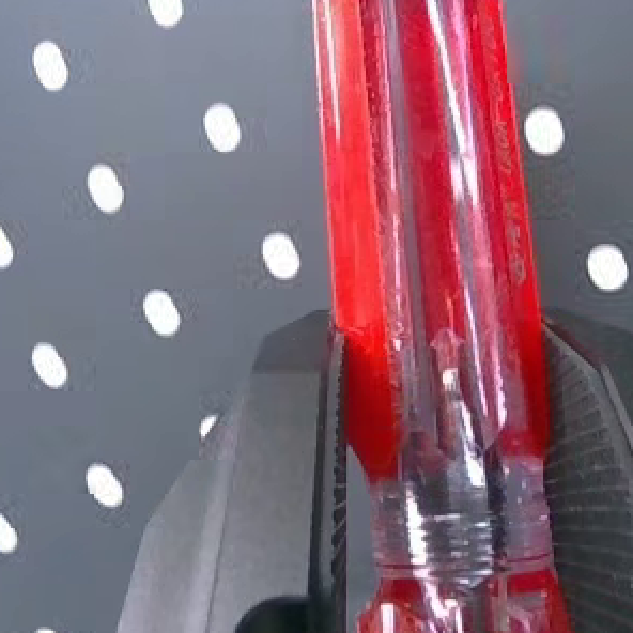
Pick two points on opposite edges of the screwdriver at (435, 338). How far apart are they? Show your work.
Physical size ≈ 2.1 cm
Opposite edges: (344, 345), (541, 331)
Size in pixels = √((541 − 344)² + (345 − 331)²) = 197 px
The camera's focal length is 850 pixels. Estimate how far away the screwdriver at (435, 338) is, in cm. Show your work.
Distance = focal length × physical size ÷ size in pixels = 850 × 2.1 ÷ 197 = 9.1 cm
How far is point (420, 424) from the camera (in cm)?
8.6
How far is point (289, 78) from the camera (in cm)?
13.1
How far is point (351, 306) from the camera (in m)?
0.091
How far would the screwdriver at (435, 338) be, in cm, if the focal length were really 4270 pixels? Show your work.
Distance = focal length × physical size ÷ size in pixels = 4270 × 2.1 ÷ 197 = 45.5 cm
